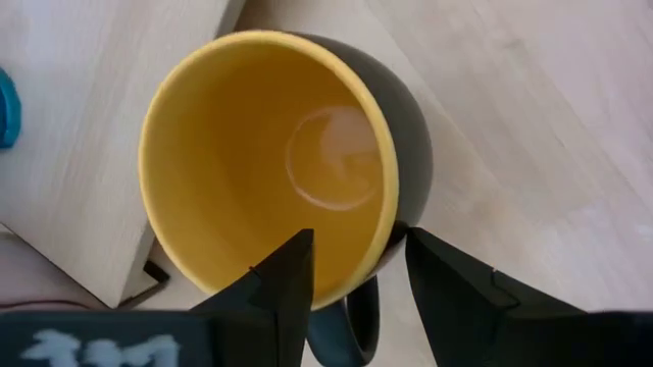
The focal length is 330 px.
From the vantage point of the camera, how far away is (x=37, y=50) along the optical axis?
205mm

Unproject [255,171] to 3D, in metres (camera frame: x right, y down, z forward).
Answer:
(-0.031, -0.006, 0.143)

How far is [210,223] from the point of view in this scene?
12.3cm

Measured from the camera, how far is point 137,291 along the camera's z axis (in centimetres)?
23.0

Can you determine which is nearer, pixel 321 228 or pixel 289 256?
pixel 289 256

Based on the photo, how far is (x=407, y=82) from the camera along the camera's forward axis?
0.186 meters

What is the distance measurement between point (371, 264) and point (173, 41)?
160 millimetres

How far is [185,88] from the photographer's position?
0.103 metres

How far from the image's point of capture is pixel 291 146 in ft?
0.499

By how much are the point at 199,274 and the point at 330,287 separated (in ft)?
0.140

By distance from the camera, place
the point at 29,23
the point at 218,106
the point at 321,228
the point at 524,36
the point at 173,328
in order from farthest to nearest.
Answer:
the point at 29,23, the point at 524,36, the point at 321,228, the point at 218,106, the point at 173,328

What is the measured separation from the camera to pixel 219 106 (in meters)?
0.118

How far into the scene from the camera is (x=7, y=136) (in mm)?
216

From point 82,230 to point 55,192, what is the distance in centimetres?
3.2

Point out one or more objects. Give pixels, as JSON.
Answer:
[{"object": "handle", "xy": [347, 326]}]

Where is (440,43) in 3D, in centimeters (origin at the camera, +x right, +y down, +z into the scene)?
(6.1, -7.7, 17.8)

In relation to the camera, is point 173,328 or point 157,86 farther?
point 157,86

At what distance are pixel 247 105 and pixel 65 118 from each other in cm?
15.7
